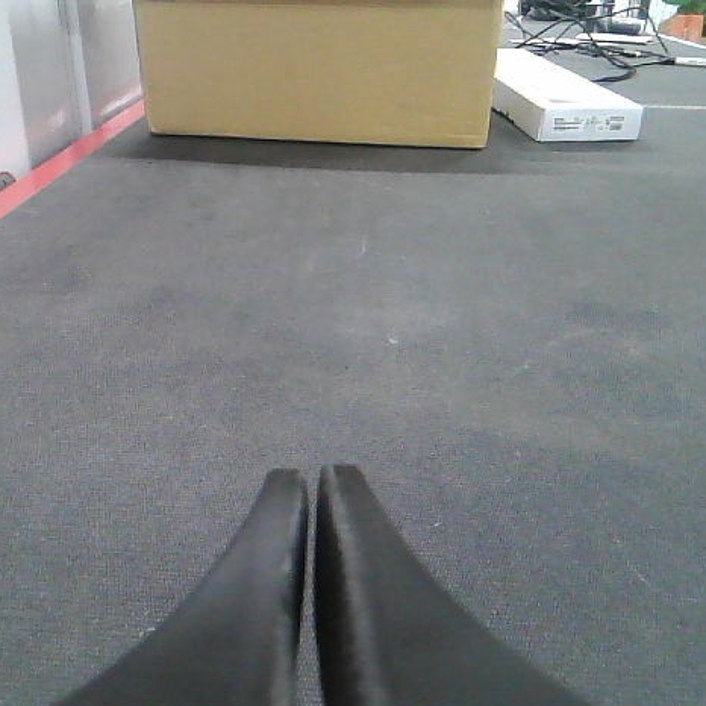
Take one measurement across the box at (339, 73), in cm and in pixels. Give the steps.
True size ≈ 44.6 cm
Edges: (143, 73), (491, 73)
Size in pixels = 491 - 143 = 348 px
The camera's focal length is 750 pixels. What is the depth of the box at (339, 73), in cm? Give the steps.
Depth = focal length * true size / size in pixels = 750 * 44.6 / 348 = 96.1 cm
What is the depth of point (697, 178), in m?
0.88
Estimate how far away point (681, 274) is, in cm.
61.8
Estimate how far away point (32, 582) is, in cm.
31.7
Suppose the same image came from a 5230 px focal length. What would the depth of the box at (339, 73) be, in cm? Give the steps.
Depth = focal length * true size / size in pixels = 5230 * 44.6 / 348 = 670.3 cm
